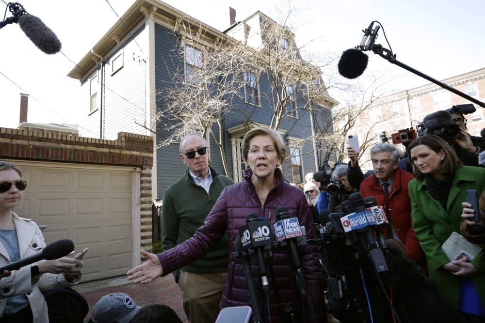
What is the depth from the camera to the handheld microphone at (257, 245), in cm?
130.8
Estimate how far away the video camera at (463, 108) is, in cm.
302.0
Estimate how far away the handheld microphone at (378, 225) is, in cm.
150.8
